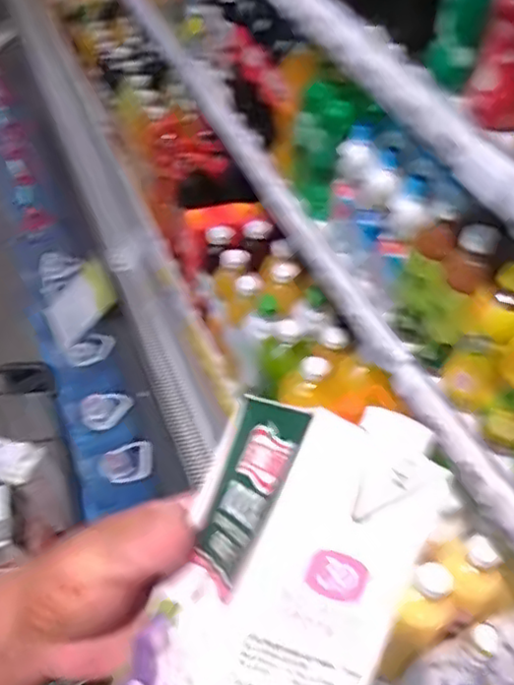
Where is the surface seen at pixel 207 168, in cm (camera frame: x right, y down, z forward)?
(-10.2, -35.5, 135.1)

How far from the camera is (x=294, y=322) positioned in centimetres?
112.4

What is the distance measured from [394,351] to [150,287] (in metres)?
0.76

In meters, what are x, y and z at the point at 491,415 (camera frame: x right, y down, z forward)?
(0.271, 0.085, 0.760)

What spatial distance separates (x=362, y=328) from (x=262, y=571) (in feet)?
2.45

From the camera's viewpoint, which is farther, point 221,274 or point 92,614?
point 221,274

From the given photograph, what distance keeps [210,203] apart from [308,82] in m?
0.45

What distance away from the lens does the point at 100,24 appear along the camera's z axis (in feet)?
6.45

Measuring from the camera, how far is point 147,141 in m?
1.50

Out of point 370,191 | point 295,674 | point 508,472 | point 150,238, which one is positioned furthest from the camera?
point 150,238

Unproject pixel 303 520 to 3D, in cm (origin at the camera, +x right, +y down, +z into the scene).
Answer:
(1.6, 6.2, 23.0)

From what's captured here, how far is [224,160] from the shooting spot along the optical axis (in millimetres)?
1332

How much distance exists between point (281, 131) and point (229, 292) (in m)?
0.36

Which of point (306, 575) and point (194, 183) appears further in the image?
point (194, 183)

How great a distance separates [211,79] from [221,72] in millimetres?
45

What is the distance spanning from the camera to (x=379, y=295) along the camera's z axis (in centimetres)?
93.6

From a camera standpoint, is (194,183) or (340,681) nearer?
(340,681)

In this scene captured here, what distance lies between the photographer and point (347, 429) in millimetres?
237

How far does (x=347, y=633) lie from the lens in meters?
0.23

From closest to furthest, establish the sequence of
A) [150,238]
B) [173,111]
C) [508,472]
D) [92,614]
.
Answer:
[92,614], [508,472], [173,111], [150,238]

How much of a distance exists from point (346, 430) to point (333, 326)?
2.963ft

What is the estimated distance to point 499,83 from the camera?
626 millimetres

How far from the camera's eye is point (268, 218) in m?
1.31
